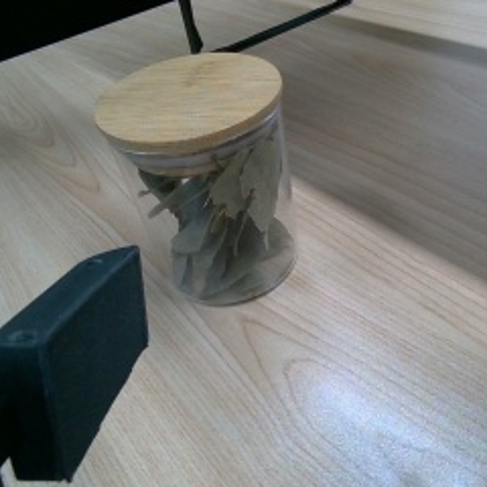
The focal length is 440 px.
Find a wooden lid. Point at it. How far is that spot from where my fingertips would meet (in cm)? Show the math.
Where the fingertips would meet: pixel (324, 268), depth ≈ 11.2 cm
Wooden lid: pixel (189, 102), depth ≈ 15.0 cm
Ahead = object depth - fingertip depth = 15.0 - 11.2 = 3.8 cm
Right of the fingertips ≈ -4.3 cm
Down from the fingertips ≈ -5.4 cm
Distance = √(ahead² + right² + down²) = √(3.8² + (-4.3)² + (-5.4)²) = 7.9 cm
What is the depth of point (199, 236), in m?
0.166
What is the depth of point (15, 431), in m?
0.063
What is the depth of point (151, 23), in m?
0.494
